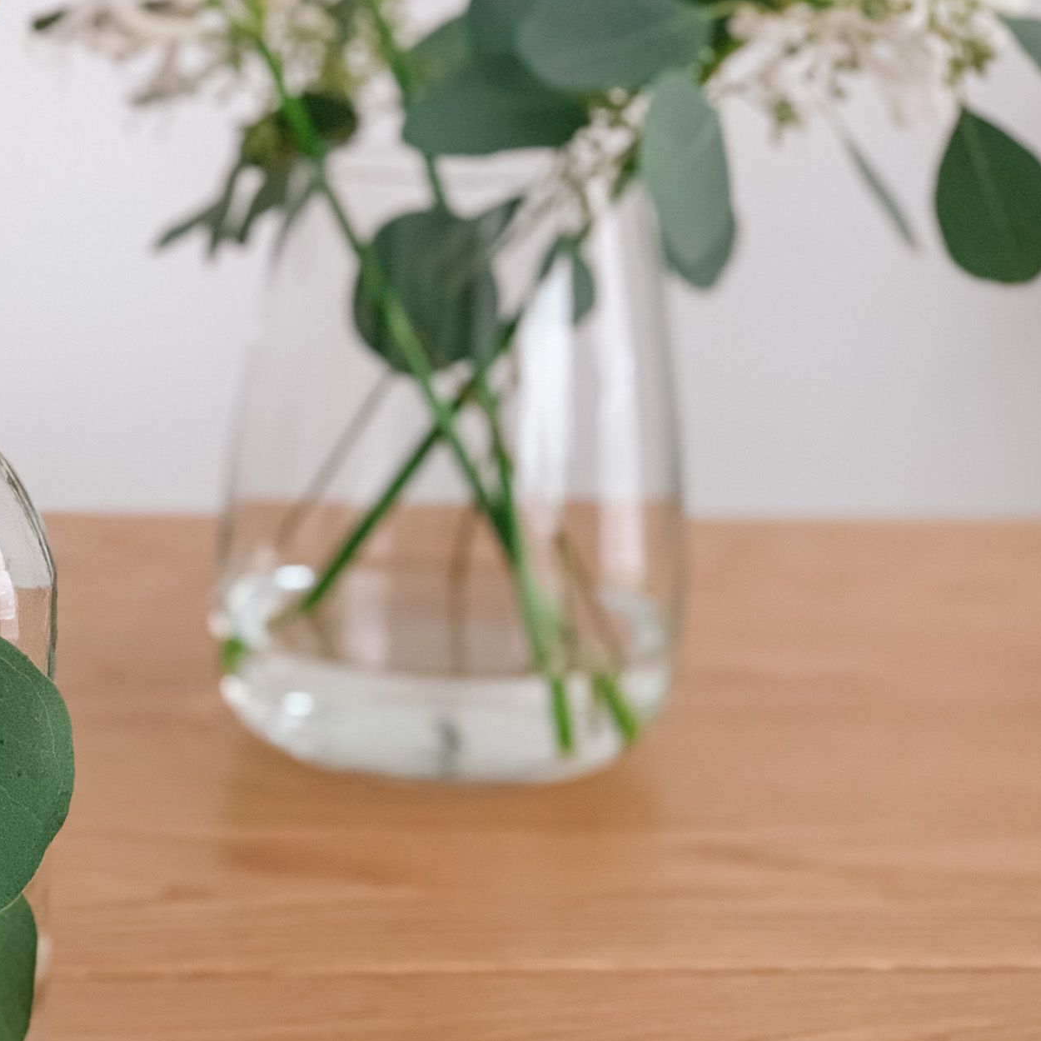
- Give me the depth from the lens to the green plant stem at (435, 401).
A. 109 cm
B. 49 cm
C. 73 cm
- C
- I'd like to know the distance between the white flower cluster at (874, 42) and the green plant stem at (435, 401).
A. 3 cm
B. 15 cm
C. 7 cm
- B
